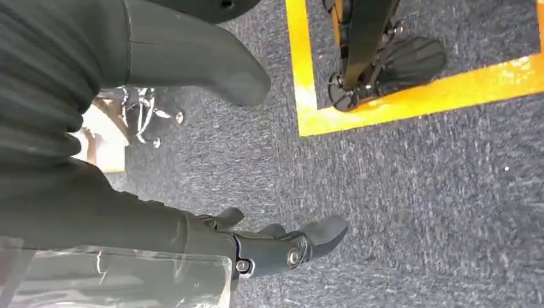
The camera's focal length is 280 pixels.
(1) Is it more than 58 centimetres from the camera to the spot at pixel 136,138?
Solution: Yes
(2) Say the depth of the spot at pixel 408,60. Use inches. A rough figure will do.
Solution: The camera is 21 inches from the spot at pixel 408,60.
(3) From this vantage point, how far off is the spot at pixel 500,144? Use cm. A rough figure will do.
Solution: 47 centimetres, roughly.
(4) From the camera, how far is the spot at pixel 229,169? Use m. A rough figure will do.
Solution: 0.91 metres or so.
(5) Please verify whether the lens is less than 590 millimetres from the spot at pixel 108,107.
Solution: No
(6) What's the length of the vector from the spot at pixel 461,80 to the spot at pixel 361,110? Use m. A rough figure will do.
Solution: Best guess: 0.19 metres.
